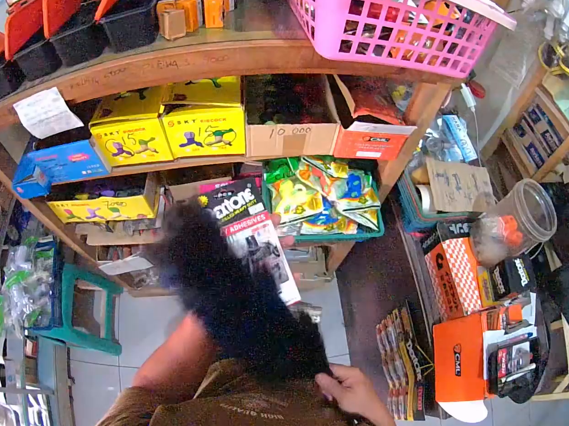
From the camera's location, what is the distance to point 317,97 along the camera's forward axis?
0.654m

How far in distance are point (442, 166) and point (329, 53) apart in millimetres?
486

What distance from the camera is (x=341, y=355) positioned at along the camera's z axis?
126.4cm

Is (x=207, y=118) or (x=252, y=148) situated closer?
(x=207, y=118)

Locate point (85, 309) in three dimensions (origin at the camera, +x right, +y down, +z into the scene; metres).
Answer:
(-0.961, 0.471, 1.052)

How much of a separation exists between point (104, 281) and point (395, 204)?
1.284m

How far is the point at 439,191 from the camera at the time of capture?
0.610 metres

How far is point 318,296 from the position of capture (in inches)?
51.69

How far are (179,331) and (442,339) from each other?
58.2 cm

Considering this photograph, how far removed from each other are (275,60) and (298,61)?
0.032 m

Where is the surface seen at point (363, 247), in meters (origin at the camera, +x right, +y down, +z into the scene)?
(0.312, 0.137, 1.076)

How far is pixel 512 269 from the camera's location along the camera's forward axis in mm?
471

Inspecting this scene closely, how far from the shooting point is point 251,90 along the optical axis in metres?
0.668

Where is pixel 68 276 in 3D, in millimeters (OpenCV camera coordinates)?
(-879, 259, 878)

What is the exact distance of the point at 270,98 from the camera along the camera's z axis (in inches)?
25.53

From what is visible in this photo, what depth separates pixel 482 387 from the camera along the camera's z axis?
1.310 ft

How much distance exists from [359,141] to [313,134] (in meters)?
0.095

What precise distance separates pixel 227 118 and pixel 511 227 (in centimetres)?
70.0

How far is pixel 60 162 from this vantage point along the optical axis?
18.00 inches
